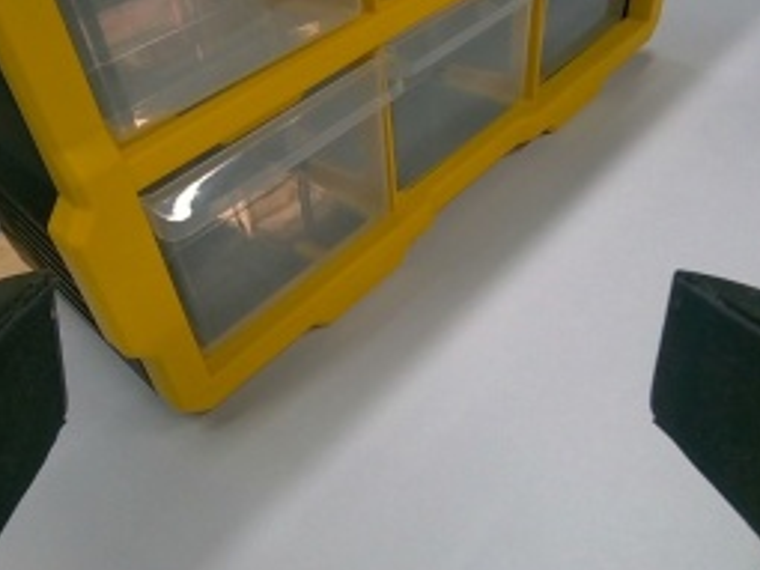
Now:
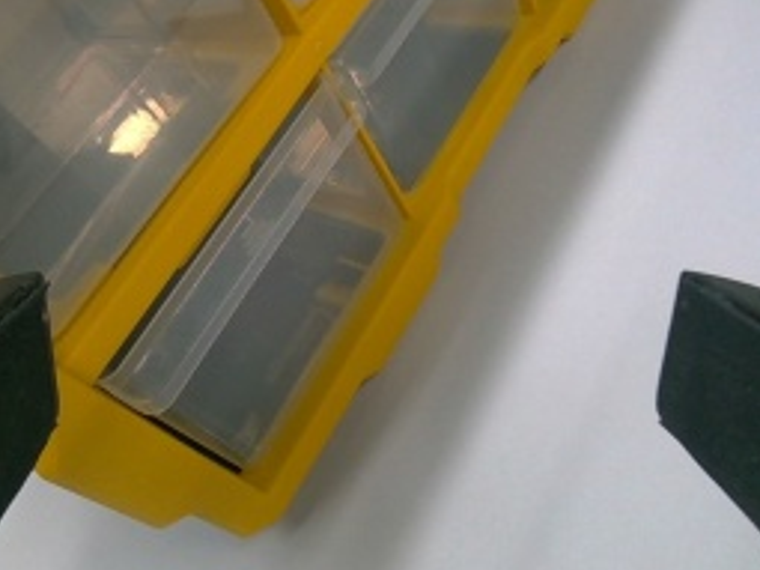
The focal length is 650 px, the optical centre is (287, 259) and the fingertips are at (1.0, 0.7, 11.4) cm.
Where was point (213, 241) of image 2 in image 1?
[261, 130]
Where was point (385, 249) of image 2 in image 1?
[366, 226]
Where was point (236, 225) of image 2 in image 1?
[284, 125]
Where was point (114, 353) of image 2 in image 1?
[156, 180]
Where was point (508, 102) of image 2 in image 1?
[491, 159]
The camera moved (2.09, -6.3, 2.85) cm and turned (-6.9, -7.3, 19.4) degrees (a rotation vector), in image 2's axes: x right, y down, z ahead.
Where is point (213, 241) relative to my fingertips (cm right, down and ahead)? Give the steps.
In image 1: (261, 130)
Lens distortion: small
Corrected for the turn = (261, 130) rotated by (6.9, 7.3, -19.4) degrees = (287, 50)
Disparity in y = 50 - 241 = -191 px
Pixels from centre = 50 - 259 = -209 px
Depth = (focal length * move down - pixels from centre * move ahead) / disparity = (650 * (-6.3) - (-209) * 2.85) / (-191) = (-4095 - (-595.65)) / (-191) = -3499.35 / (-191) = 18.3 cm
Right of the camera = (x - centre x) * depth / focal length = (213 - 287) * 18.3 / 650 = -2.1 cm
Down from the camera = (y - centre y) * depth / focal length = (241 - 259) * 18.3 / 650 = -0.5 cm
Offset = (right, down, depth) - fingertips = (-2.1, -0.5, 18.3) - (1.0, 0.7, 11.4) = (-3.1, -1.2, 6.9) cm
Is that point where the fingertips would close? no
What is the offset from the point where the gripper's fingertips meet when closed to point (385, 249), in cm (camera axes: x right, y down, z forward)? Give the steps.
In image 1: (366, 226)
Lens distortion: small
Corrected for the turn = (366, 226) rotated by (6.9, 7.3, -19.4) degrees = (423, 107)
Disparity in y = 107 - 249 = -142 px
Pixels from centre = 107 - 259 = -152 px
Depth = (focal length * move down - pixels from centre * move ahead) / disparity = (650 * (-6.3) - (-152) * 2.85) / (-142) = (-4095 - (-433.2)) / (-142) = -3661.8 / (-142) = 25.8 cm
Right of the camera = (x - centre x) * depth / focal length = (385 - 287) * 25.8 / 650 = 3.9 cm
Down from the camera = (y - centre y) * depth / focal length = (249 - 259) * 25.8 / 650 = -0.4 cm
Offset = (right, down, depth) - fingertips = (3.9, -0.4, 25.8) - (1.0, 0.7, 11.4) = (2.9, -1.1, 14.4) cm
Is that point where the fingertips would close? no
